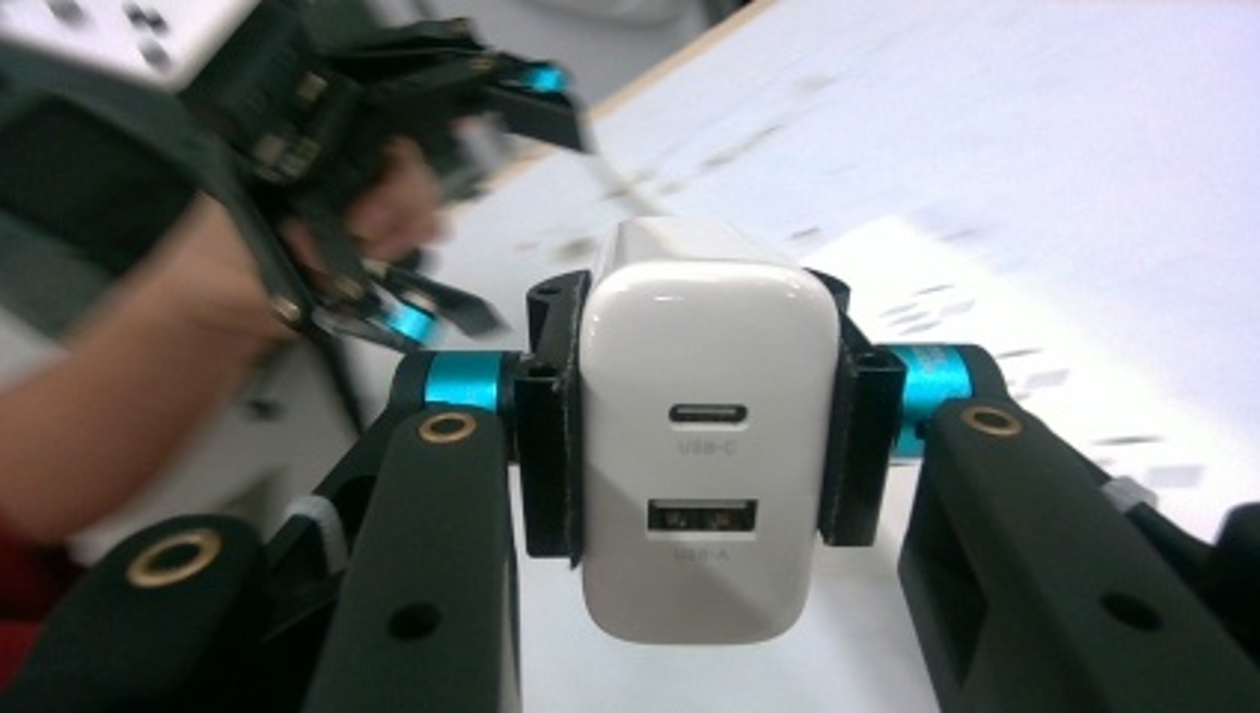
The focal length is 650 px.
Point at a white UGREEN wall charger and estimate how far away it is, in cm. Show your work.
Location: (711, 319)
Edges: (584, 420), (823, 450)
Apparent size = √((823 − 584)² + (450 − 420)²) = 241 px
True size ≈ 3.3 cm
Depth = focal length × true size ÷ apparent size = 650 × 3.3 ÷ 241 = 8.9 cm
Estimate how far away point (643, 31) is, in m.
1.464
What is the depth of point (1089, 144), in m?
0.304
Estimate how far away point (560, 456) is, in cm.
8.6
